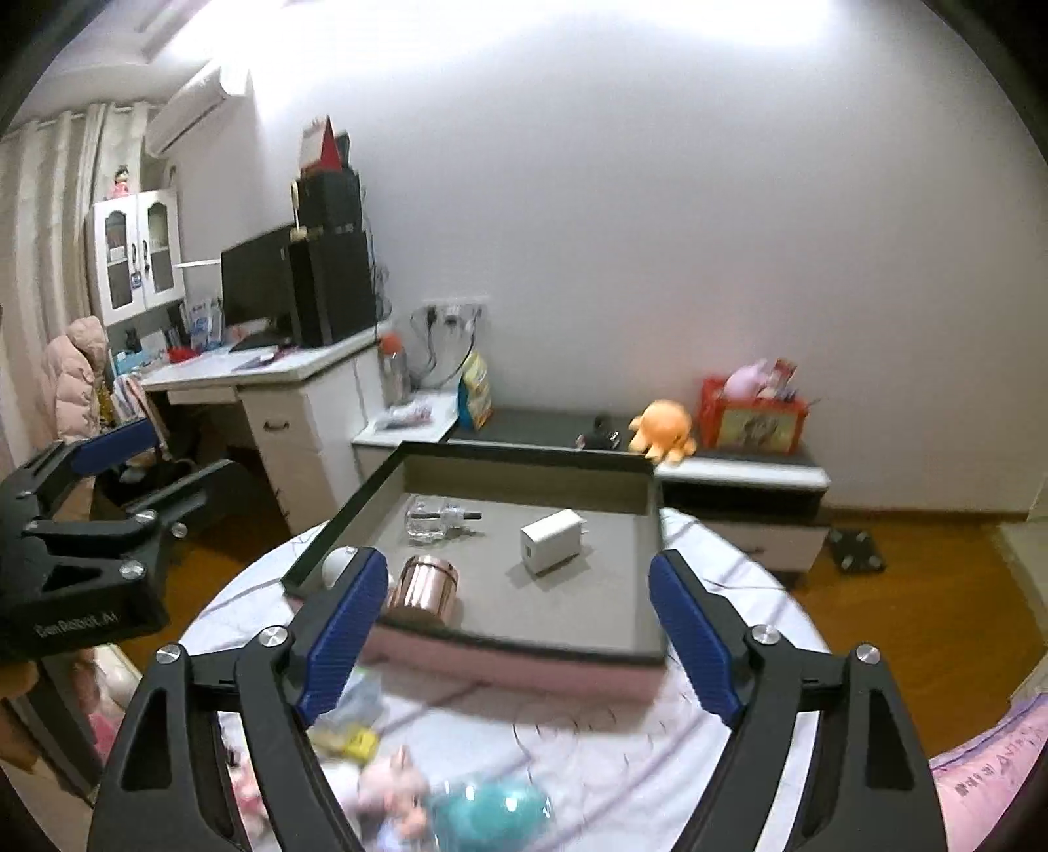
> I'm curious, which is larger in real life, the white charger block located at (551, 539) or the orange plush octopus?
the orange plush octopus
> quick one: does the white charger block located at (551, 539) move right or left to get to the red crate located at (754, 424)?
right
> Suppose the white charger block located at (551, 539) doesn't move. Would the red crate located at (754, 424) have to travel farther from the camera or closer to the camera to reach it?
closer
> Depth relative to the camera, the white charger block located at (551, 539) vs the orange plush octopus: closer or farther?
closer
